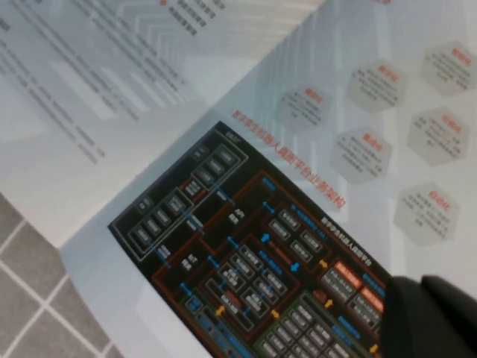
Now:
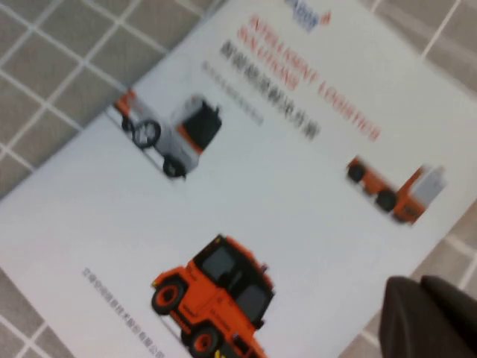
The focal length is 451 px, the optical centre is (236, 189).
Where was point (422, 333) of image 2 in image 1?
on the gripper
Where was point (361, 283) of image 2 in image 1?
hidden
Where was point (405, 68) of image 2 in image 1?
out of view
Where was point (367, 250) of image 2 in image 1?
[463, 263]
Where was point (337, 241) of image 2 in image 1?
[428, 252]
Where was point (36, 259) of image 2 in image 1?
[106, 271]
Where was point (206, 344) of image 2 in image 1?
out of view
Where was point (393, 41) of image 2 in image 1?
out of view
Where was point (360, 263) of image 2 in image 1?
[455, 278]
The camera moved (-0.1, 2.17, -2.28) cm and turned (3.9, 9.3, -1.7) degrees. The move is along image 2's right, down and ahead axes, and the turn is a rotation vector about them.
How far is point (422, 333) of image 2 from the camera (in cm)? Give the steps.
In image 1: it moves with the camera, so can't triangulate
Estimated depth ≈ 8.6 cm
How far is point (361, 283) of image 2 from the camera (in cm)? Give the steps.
In image 1: hidden, so can't triangulate
Estimated depth ≈ 27.3 cm
